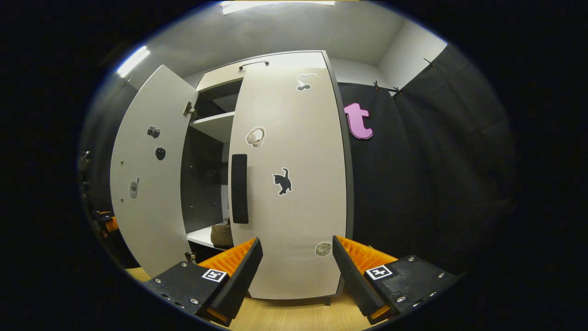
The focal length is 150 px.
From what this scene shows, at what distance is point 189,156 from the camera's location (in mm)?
484

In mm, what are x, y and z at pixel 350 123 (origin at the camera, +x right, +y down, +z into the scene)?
(393, -363, 949)

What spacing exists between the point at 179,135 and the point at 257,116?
33.3 cm

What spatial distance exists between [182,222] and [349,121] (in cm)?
116.1

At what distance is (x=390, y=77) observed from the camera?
133.8 centimetres

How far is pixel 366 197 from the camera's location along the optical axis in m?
0.844

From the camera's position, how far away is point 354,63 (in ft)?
5.046

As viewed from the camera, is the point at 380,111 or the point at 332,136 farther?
the point at 380,111

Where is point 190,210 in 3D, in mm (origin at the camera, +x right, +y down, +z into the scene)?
(-423, 189, 466)

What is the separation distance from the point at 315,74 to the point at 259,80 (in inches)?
7.45

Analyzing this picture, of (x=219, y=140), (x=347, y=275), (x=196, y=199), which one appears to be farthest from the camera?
(x=219, y=140)

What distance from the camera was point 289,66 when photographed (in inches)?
16.55

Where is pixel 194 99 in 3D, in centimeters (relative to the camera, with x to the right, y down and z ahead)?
(-42.7, -33.4, 45.4)

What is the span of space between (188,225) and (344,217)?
56.5 centimetres

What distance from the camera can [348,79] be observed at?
55.95 inches

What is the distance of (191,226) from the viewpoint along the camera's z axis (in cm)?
45.2

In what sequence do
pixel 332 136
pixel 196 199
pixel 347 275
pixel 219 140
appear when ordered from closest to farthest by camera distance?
pixel 347 275
pixel 332 136
pixel 196 199
pixel 219 140

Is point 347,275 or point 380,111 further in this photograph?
point 380,111

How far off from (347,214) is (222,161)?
0.699m

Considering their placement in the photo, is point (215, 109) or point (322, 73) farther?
point (215, 109)

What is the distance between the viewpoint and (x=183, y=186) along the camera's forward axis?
44.5 cm

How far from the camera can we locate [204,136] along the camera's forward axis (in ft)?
1.932

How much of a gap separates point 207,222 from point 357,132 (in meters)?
1.090
